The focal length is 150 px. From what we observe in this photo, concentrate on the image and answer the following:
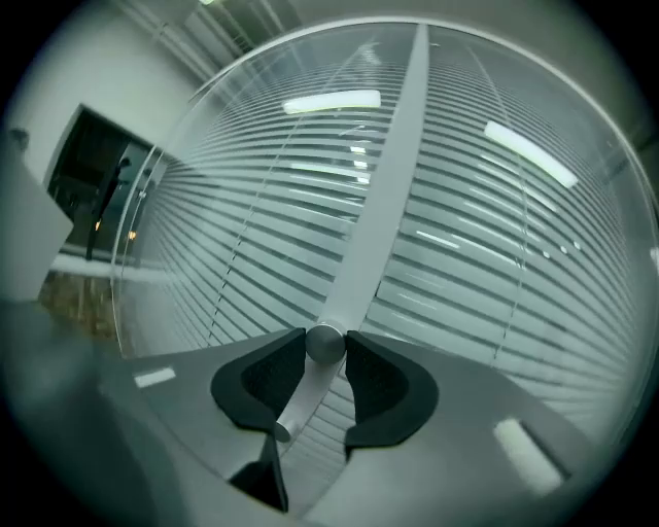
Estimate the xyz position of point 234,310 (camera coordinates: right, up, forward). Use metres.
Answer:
(-0.130, -0.069, 0.189)

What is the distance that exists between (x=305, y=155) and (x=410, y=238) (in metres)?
0.180

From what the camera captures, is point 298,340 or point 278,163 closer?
point 298,340

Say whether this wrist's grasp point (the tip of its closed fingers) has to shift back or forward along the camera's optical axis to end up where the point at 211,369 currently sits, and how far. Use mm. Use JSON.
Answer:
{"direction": "back", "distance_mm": 63}

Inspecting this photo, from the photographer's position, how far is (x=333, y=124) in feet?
0.629

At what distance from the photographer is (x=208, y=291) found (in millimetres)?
211

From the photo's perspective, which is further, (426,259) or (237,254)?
(237,254)

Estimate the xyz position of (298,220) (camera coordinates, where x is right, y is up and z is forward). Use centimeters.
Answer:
(-3.7, 4.7, 18.0)

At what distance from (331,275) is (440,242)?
0.110m

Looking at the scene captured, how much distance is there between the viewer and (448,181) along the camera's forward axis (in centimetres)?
12.8

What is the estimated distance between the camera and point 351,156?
0.174m

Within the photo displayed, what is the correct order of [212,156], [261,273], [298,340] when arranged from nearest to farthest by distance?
[298,340] < [261,273] < [212,156]

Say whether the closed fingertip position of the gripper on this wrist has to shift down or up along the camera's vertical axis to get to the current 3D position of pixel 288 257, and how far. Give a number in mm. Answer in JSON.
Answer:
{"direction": "up", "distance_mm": 55}

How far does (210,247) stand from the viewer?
227 mm

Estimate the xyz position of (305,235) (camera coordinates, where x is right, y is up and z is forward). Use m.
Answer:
(-0.027, 0.028, 0.173)

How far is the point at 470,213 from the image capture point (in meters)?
0.119

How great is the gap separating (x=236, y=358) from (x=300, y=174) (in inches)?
8.32

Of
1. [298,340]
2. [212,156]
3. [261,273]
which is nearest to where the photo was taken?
[298,340]

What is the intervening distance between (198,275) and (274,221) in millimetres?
182

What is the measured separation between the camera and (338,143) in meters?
0.184

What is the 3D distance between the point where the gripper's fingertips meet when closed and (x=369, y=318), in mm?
51

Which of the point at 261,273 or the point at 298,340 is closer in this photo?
the point at 298,340

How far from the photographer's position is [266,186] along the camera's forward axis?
0.209 m

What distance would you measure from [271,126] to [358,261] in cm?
31.8

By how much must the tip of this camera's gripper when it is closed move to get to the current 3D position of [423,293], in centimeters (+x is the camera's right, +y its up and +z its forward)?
(9.0, 2.3, 1.7)

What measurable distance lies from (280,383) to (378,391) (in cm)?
5.2

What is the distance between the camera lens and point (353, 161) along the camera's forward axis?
0.172 meters
